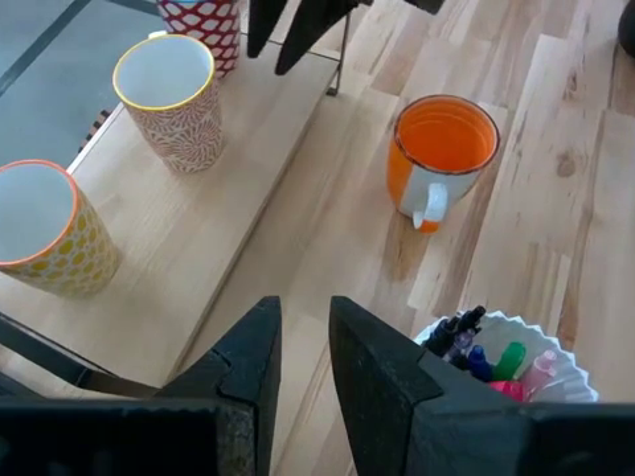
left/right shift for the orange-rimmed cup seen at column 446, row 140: Right: 15 cm.
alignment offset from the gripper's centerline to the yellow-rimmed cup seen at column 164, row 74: Left: 11 cm, up: 7 cm.
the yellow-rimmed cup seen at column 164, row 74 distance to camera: 38 cm.
